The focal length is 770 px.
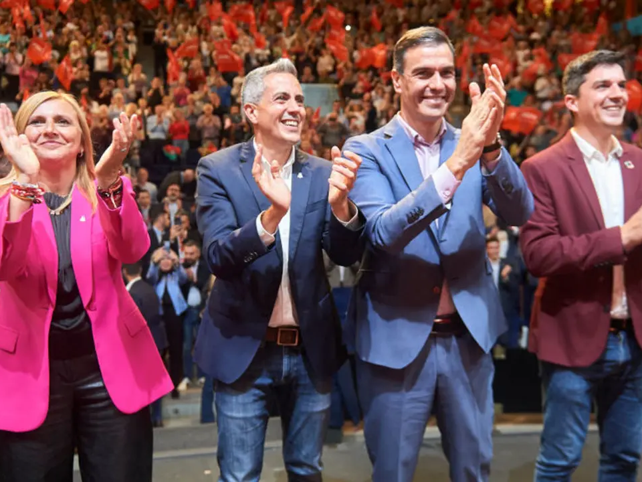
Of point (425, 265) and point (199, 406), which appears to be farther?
point (199, 406)

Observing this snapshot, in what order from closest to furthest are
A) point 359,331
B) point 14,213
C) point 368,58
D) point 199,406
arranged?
point 14,213 < point 359,331 < point 199,406 < point 368,58

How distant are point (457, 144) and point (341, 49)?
9.67m

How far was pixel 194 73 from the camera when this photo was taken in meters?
10.2

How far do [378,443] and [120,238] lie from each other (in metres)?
0.92

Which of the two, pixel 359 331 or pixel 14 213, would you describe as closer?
pixel 14 213

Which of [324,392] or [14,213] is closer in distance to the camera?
[14,213]

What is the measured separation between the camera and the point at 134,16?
40.0ft

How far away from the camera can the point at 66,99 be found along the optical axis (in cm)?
211

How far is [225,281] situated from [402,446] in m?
0.70

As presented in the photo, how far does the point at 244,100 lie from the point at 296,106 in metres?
0.19

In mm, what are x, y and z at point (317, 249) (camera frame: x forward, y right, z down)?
(2279, -9, 25)

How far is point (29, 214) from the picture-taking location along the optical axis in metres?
1.89

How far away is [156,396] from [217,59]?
8.61 m

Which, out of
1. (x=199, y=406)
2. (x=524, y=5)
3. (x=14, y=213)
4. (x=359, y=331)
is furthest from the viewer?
(x=524, y=5)

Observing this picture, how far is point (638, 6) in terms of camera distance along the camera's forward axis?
1527 cm

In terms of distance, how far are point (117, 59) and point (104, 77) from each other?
0.62 m

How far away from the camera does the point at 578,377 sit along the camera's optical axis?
8.28 ft

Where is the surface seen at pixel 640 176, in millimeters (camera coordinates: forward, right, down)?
(2613, 1103, -223)

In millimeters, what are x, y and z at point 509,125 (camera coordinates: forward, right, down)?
(9105, 2262, -1381)

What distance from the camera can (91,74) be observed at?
9816mm

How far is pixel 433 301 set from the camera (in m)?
2.16

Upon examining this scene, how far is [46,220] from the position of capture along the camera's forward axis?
2045 millimetres
